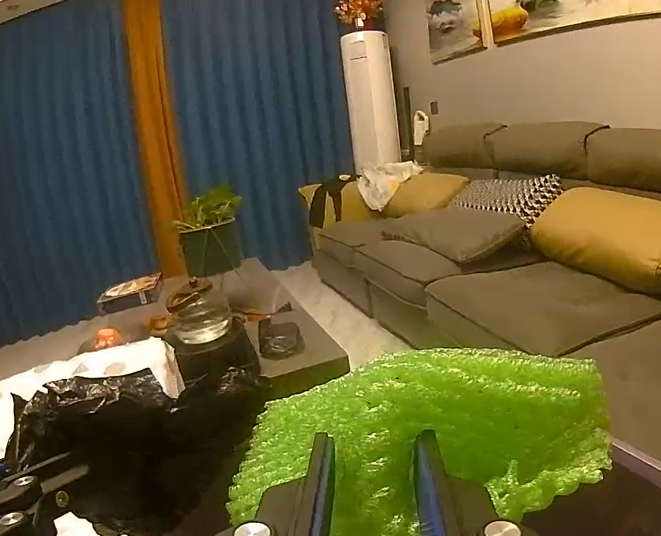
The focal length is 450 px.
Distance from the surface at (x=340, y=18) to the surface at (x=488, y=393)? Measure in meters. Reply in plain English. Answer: Around 3.57 meters, point to point.
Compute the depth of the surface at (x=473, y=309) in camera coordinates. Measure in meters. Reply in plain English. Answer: That's 1.25 meters.
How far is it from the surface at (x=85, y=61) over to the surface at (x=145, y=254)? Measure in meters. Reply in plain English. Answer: Straight line: 1.53 meters.
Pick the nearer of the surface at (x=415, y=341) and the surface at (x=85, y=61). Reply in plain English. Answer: I'd say the surface at (x=415, y=341).
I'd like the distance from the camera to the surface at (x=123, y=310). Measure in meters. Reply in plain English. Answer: Somewhere near 1.60 meters.
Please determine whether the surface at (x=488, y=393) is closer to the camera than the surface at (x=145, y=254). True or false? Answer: True
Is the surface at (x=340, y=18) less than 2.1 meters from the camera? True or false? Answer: False
